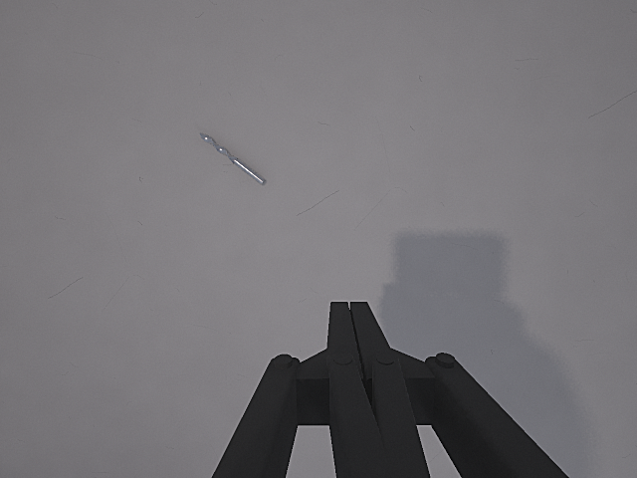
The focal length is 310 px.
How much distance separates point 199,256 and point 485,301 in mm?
248

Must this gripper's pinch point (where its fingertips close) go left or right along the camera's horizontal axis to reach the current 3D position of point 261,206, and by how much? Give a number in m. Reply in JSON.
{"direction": "left", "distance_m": 0.059}

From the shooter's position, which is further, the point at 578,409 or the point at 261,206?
the point at 578,409

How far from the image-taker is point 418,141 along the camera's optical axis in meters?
0.245

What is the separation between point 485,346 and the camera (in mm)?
274

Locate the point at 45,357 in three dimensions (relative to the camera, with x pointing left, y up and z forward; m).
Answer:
(0.254, -0.110, 0.290)

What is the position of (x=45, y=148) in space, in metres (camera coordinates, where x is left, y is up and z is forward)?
(0.224, 0.074, 0.255)

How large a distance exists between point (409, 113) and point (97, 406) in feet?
1.267

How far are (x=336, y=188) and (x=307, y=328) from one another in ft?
0.409

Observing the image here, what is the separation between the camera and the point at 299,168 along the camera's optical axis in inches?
9.90

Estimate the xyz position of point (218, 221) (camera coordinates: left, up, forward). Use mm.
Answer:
(84, 15, 261)

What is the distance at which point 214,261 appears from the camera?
268 mm

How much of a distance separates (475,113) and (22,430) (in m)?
0.504

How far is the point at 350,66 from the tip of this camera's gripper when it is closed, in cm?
19.8

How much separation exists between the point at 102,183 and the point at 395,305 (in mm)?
267

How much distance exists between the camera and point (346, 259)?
26.4 centimetres

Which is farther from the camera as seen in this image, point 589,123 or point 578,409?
point 578,409

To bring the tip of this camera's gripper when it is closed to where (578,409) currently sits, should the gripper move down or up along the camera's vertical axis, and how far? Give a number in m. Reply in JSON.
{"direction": "down", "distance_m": 0.123}

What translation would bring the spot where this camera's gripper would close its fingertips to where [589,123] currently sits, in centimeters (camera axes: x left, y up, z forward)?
(-19.5, 11.9, 11.5)

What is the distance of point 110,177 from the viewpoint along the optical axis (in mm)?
258

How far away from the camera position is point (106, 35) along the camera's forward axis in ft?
0.781

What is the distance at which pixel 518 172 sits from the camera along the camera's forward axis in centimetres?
24.7

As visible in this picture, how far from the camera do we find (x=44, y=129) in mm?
252

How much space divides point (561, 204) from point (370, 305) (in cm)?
17.4
